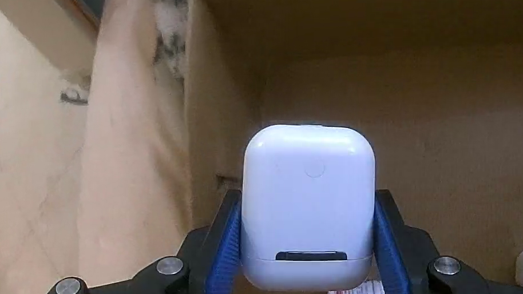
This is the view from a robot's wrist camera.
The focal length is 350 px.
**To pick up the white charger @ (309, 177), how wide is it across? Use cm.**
4.0

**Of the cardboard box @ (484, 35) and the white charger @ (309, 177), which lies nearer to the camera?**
white charger

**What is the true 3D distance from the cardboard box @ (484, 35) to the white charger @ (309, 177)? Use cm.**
17.5

